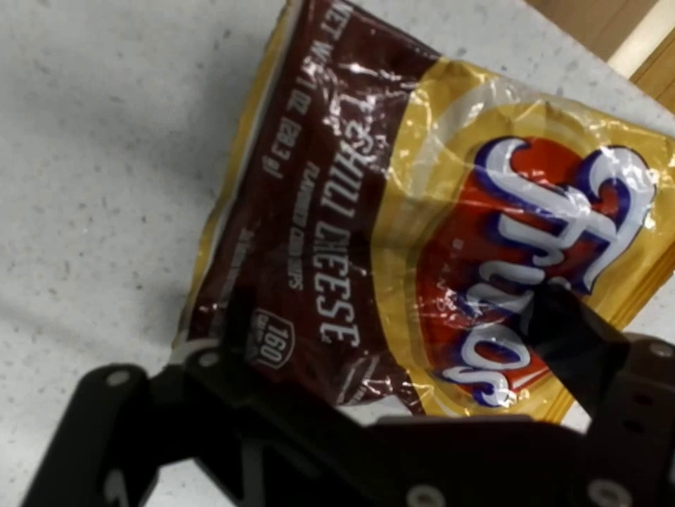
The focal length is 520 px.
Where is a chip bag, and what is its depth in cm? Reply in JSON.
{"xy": [435, 189], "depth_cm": 13.7}
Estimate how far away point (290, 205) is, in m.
0.138
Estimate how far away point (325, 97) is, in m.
0.127
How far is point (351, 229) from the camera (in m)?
0.141
